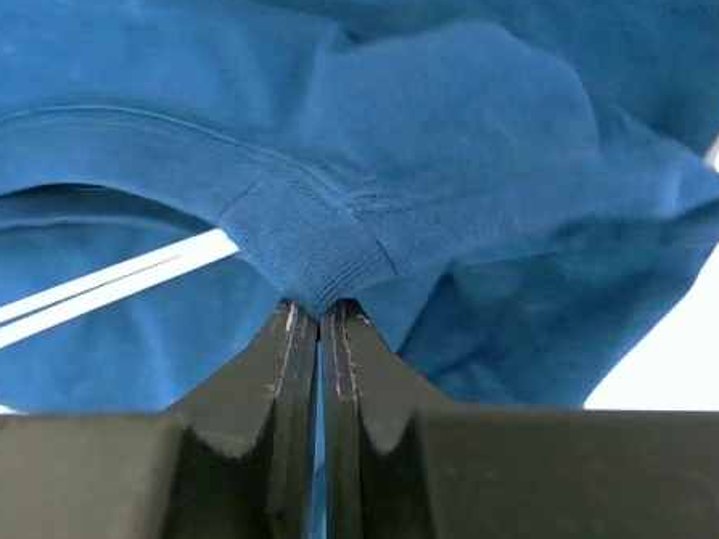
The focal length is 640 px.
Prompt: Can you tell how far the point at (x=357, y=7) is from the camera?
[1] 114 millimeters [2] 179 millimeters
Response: 2

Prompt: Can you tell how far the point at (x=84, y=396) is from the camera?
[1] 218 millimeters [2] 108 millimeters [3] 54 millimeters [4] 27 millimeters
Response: 1

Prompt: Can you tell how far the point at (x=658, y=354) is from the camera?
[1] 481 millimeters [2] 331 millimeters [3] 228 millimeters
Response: 3

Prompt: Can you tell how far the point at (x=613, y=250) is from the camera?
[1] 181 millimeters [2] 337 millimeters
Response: 1

